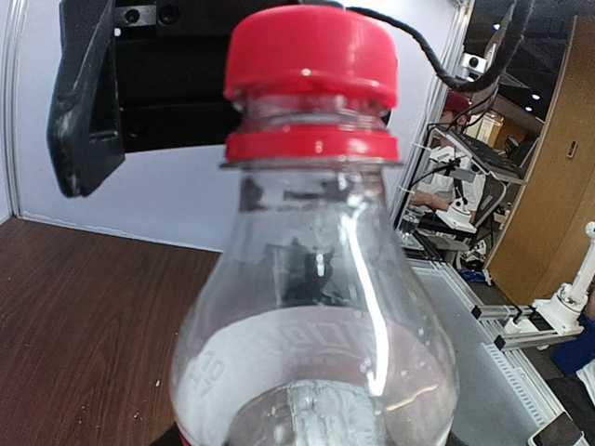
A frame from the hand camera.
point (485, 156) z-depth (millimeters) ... 631
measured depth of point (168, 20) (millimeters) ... 85
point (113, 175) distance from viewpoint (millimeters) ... 621
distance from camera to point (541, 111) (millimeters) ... 3346
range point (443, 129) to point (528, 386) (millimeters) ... 600
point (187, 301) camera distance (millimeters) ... 526
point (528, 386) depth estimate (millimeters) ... 492
